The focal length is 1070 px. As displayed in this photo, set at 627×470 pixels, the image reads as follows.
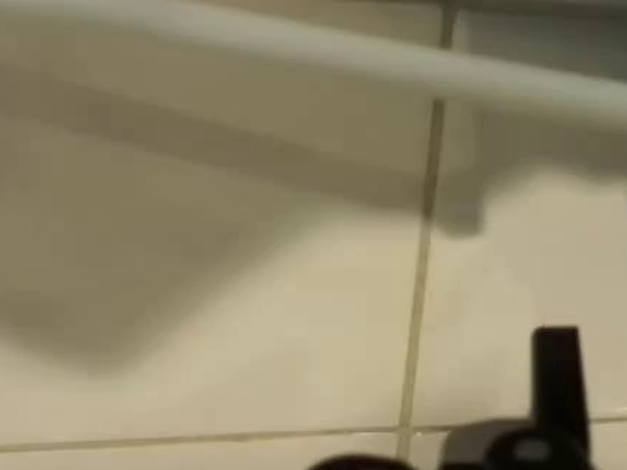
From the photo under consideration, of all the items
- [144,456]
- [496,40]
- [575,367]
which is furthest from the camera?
[144,456]

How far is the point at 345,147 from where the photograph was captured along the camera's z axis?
0.211 metres

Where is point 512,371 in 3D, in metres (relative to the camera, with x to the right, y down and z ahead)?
(0.047, 0.032, 0.249)

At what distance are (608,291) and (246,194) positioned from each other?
83 millimetres

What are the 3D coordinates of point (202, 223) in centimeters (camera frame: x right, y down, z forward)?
(-2.1, -0.2, 22.2)

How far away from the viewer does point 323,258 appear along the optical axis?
0.747 feet

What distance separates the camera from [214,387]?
0.250 metres

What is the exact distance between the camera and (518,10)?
0.193m

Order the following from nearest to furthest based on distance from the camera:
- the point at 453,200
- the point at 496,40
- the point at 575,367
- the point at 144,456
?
the point at 575,367 → the point at 496,40 → the point at 453,200 → the point at 144,456

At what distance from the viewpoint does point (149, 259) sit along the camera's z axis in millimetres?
227

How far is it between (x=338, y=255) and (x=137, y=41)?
6.0 cm

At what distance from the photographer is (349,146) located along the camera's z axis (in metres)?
0.211

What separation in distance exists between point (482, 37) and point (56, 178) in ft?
0.276

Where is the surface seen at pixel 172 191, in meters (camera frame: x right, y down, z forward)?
(-0.026, -0.008, 0.217)

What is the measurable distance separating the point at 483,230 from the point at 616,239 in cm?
3.0

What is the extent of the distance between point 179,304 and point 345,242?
38 mm

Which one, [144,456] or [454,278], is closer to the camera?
[454,278]

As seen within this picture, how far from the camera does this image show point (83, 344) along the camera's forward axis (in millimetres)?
240

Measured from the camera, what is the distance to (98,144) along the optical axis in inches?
8.26

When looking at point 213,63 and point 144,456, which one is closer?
point 213,63

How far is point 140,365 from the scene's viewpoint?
0.245m

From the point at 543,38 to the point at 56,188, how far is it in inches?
3.78

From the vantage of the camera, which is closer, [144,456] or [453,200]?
[453,200]
